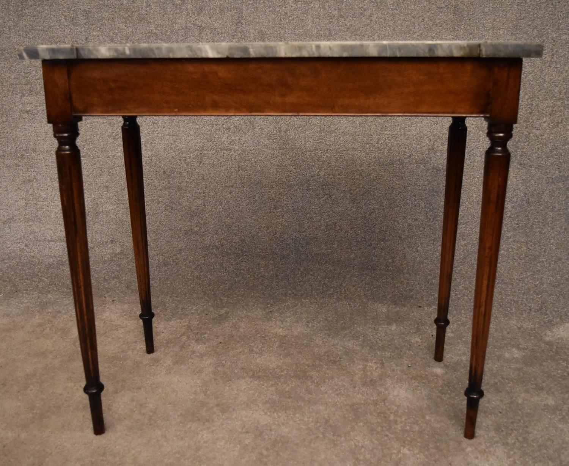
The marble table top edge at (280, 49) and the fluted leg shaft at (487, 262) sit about 0.54 metres from each other.
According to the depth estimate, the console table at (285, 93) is 1.56 metres from the camera.
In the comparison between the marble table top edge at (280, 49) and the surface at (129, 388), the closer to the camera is the marble table top edge at (280, 49).
